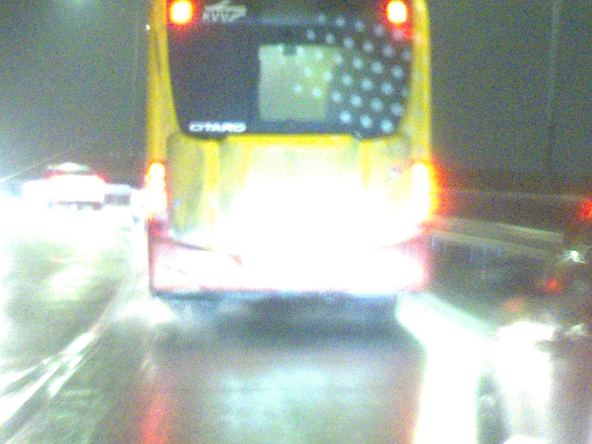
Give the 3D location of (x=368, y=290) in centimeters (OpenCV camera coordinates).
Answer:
(62, 58, 1851)

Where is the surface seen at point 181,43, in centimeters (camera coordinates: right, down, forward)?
(-97, -150, 1845)

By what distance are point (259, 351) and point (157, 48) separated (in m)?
2.70

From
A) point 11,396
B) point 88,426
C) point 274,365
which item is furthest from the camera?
point 274,365

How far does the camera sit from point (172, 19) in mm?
18440

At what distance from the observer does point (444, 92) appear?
1858cm

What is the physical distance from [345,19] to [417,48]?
66cm

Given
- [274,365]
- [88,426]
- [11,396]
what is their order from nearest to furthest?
[88,426] < [11,396] < [274,365]

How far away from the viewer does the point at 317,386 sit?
1850 cm

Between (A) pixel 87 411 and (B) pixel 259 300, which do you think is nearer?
(A) pixel 87 411

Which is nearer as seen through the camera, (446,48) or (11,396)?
(11,396)

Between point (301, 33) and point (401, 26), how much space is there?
2.83 ft

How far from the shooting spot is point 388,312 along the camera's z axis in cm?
1864

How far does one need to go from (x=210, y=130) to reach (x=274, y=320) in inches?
68.5

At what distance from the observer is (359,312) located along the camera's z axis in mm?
18490

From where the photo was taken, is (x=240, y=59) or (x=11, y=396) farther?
(x=240, y=59)

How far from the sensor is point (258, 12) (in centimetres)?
1843

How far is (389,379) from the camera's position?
1862 centimetres

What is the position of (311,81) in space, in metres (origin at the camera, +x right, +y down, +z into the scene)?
(0.13, -1.19, 18.45)

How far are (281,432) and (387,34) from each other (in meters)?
3.50

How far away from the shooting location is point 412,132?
1860 cm

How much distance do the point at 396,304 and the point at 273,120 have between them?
188 centimetres

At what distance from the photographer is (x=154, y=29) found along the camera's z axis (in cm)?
1841
